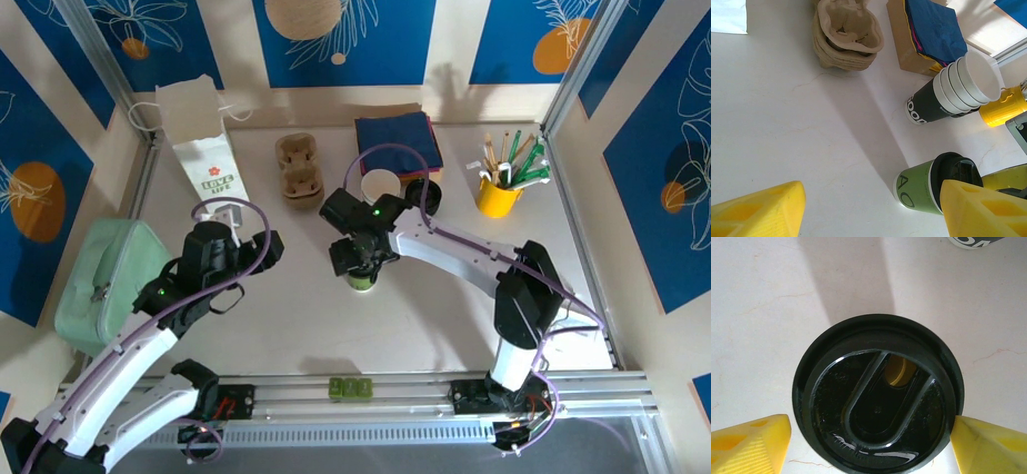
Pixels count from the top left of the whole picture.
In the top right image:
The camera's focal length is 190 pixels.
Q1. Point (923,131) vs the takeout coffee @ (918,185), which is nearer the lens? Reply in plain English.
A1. Pretty sure it's the takeout coffee @ (918,185).

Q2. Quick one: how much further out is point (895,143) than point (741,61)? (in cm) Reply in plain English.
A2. Around 9.0 cm, I think.

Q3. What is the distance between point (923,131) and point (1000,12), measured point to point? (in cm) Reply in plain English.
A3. Straight line: 51.3 cm.

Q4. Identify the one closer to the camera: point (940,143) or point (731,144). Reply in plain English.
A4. Point (731,144).

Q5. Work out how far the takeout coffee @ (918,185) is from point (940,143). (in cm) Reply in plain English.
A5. About 19.2 cm apart.

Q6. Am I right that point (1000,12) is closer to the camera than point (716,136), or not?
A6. No.

